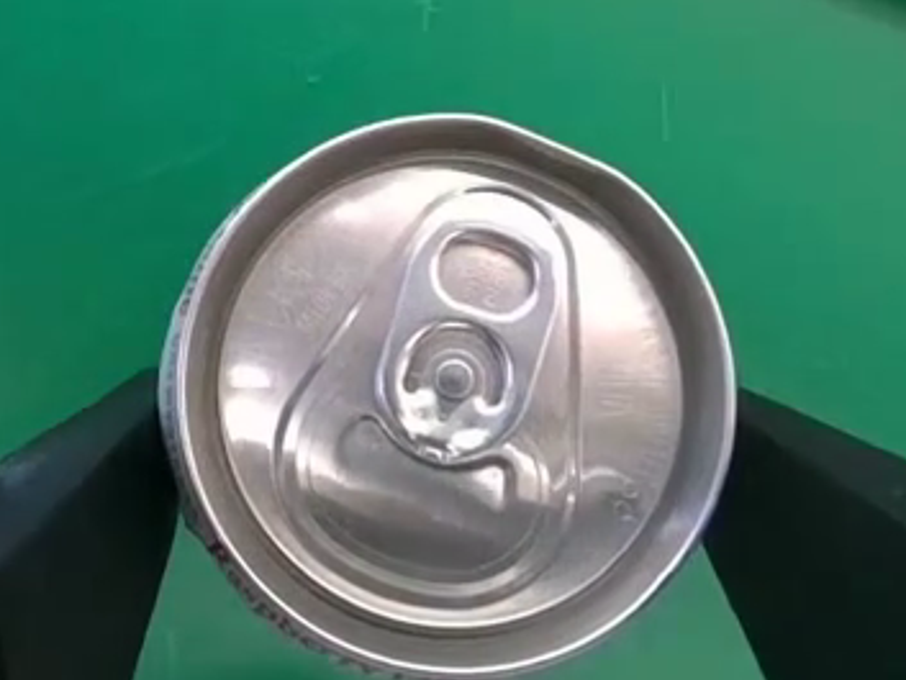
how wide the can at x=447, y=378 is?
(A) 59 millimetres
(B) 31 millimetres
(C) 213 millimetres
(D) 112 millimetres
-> (A) 59 millimetres
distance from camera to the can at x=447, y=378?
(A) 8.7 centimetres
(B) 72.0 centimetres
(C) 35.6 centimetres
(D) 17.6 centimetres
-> (A) 8.7 centimetres
